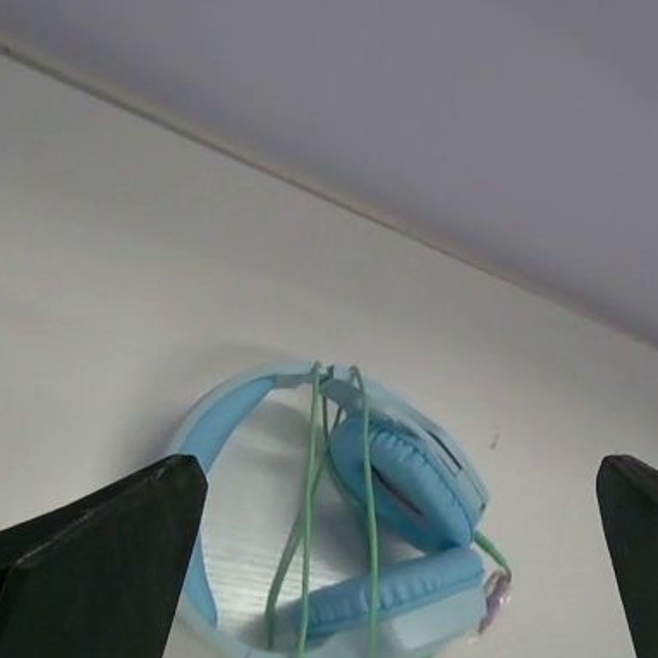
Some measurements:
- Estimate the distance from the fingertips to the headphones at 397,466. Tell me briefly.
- The headphones at 397,466 lies roughly 261 millimetres from the fingertips.
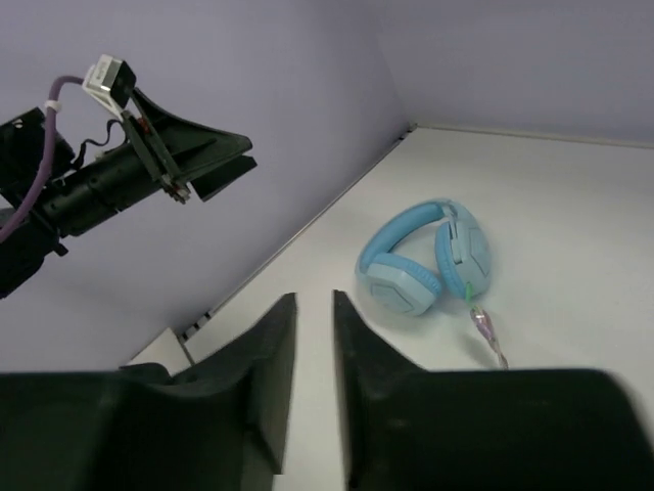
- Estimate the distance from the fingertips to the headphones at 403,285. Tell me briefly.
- The headphones at 403,285 lies roughly 357 millimetres from the fingertips.
